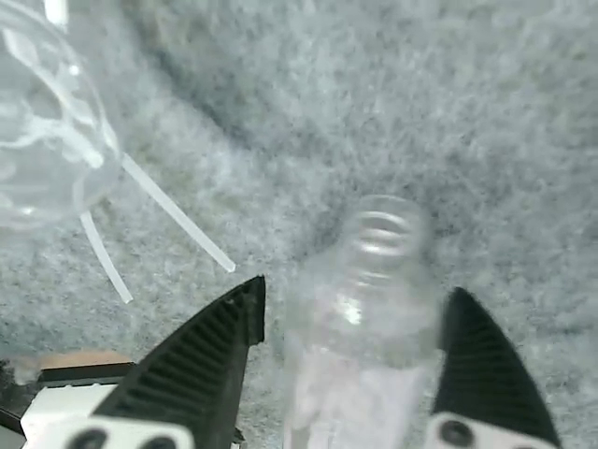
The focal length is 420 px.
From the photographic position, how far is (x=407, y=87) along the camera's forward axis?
4.09 inches

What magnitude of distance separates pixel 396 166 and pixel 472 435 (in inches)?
2.63

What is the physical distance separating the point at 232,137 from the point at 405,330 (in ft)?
0.248

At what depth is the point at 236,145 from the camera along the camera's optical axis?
117mm

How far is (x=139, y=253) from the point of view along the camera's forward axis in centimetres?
14.2

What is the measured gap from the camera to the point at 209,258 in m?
0.140

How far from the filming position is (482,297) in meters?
0.138

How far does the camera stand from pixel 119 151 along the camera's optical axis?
12.1 centimetres

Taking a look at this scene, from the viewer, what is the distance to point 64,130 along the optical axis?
4.70 inches

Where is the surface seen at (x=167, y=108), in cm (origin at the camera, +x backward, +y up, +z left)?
(-11.3, 3.1, 3.7)

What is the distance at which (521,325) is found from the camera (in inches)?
5.60

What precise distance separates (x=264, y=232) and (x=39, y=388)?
0.478 feet

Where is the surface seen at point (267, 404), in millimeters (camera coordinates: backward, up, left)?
(-182, -77, 17)

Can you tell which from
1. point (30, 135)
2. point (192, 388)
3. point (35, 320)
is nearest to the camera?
point (192, 388)

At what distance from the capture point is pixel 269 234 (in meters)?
0.132

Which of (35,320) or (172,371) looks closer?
(172,371)

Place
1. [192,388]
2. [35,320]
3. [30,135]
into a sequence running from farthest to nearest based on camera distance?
[35,320] > [30,135] > [192,388]

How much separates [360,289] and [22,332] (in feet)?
0.471

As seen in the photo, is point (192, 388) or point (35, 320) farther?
point (35, 320)

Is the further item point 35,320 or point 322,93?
point 35,320

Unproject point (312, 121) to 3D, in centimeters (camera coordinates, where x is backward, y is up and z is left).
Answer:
(-11.1, 2.7, -0.1)

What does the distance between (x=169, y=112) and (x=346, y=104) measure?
4.7 centimetres
